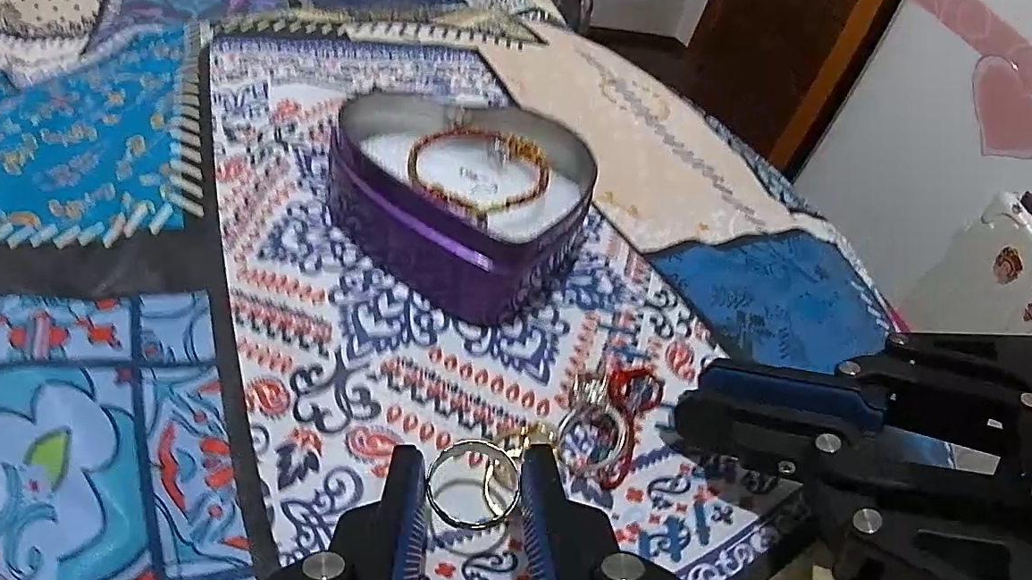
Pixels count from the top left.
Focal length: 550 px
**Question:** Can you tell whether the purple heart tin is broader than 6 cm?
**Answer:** Yes.

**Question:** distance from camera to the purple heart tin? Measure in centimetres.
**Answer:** 16.0

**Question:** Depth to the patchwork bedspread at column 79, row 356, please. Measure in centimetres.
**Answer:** 13.4

